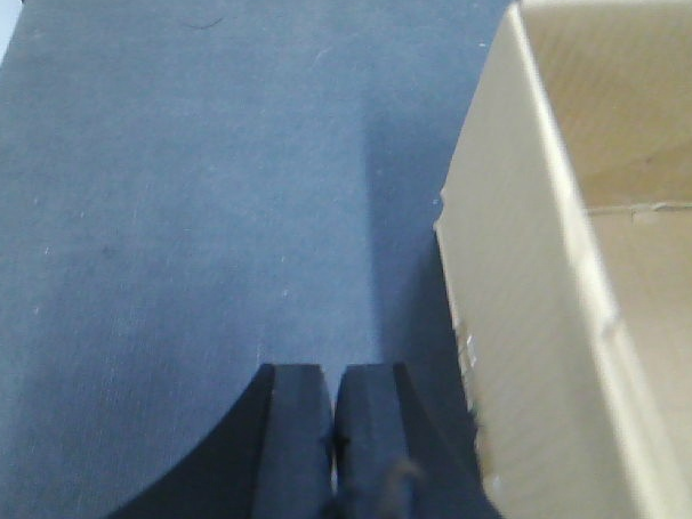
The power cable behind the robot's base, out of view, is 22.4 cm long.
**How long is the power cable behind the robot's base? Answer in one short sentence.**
The power cable is 22.4 cm long.

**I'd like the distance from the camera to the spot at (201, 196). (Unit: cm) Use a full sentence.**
In camera coordinates, the spot at (201, 196) has a depth of 45.4 centimetres.

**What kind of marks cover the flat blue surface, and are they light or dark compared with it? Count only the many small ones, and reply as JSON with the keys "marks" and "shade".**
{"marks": "small specks", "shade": "light"}

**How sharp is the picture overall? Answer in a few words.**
Soft and somewhat blurry.

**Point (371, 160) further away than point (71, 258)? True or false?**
True.

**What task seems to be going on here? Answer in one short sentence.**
The gripper is positioned over a flat surface beside an open box, perhaps to move something into or out of it, but the exact task isn't clear.

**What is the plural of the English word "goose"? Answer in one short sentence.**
The plural of "goose" is "geese".

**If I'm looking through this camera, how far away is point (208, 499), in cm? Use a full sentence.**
Looking through the camera, point (208, 499) is about 6.9 centimetres away.

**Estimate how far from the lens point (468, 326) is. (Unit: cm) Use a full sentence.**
The estimated depth of point (468, 326) from the camera is 37.5 centimetres.

